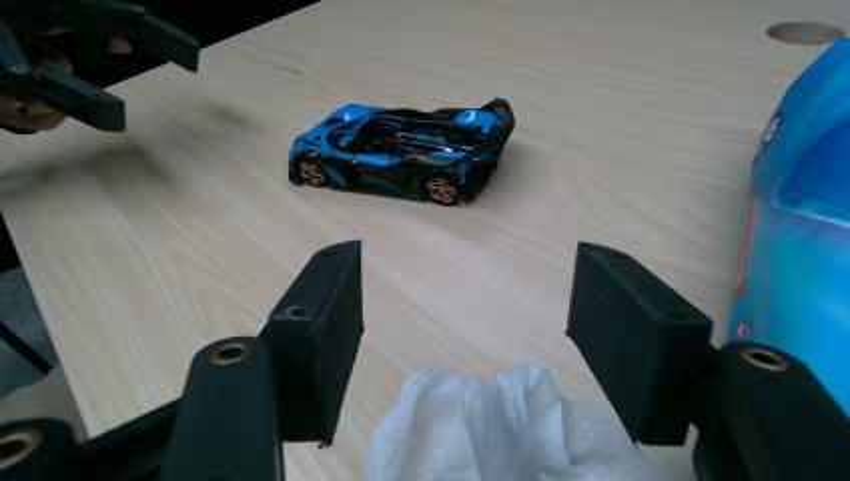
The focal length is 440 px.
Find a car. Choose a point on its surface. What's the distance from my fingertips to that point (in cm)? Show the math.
Where the fingertips would meet: at (459, 265), depth: about 11.2 cm
Car: at (411, 155), depth: about 24.9 cm
Ahead = object depth - fingertip depth = 24.9 - 11.2 = 13.7 cm
Right of the fingertips: about -1.6 cm
Down from the fingertips: about -5.5 cm
Total distance = sqrt(ahead^2 + right^2 + down^2) = sqrt(13.7^2 + (-1.6)^2 + (-5.5)^2) = 14.8 cm
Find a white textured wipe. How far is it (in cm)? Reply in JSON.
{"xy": [468, 427], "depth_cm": 13.2}
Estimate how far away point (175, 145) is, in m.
0.36
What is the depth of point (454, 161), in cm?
23.7
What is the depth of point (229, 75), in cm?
46.1
